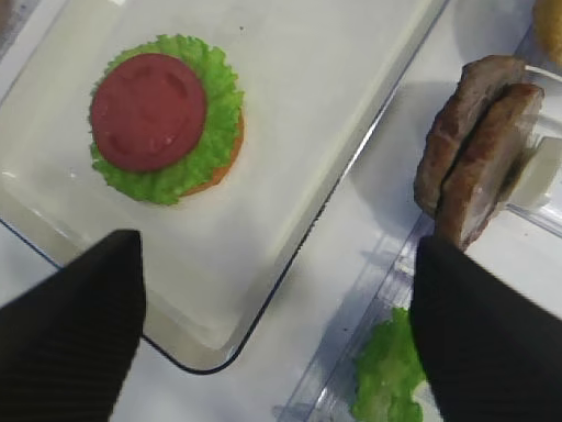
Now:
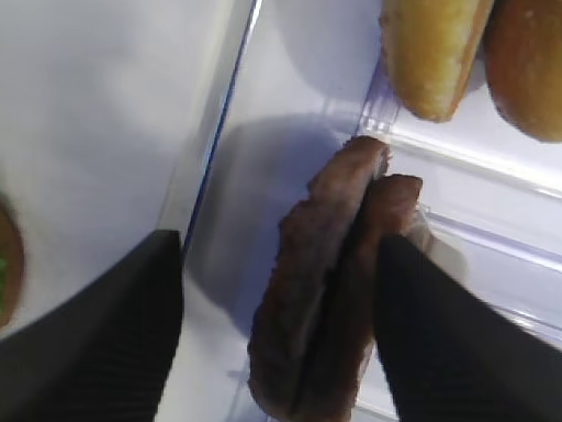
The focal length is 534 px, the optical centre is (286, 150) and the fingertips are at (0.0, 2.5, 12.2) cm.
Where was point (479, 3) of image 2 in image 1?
out of view
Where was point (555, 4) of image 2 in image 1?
out of view
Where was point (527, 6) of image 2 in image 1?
out of view
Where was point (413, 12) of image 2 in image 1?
out of view
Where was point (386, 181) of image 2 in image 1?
[519, 84]
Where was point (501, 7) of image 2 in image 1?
out of view
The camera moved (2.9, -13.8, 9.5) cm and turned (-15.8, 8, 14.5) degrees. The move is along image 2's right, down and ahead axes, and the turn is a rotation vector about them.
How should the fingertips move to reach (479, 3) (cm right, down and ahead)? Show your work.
Same point in image 1: out of view, so can't triangulate
Estimated depth ≈ 12.6 cm
Right of the camera = (x - centre x) × depth / focal length = (479 - 286) × 12.6 / 534 = 4.6 cm
Down from the camera = (y - centre y) × depth / focal length = (3 - 150) × 12.6 / 534 = -3.5 cm
From the fingertips = (right, down, depth) - fingertips = (4.6, -3.5, 12.6) - (0.0, 2.5, 12.2) = (4.6, -6.0, 0.4) cm
Between the fingers? no
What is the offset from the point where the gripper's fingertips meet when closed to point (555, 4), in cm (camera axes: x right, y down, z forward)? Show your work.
Same point in image 1: out of view, so can't triangulate
Estimated depth ≈ 13.4 cm
Right of the camera = (x - centre x) × depth / focal length = (555 - 286) × 13.4 / 534 = 6.8 cm
Down from the camera = (y - centre y) × depth / focal length = (4 - 150) × 13.4 / 534 = -3.7 cm
From the fingertips = (right, down, depth) - fingertips = (6.8, -3.7, 13.4) - (0.0, 2.5, 12.2) = (6.8, -6.2, 1.2) cm
Between the fingers? no
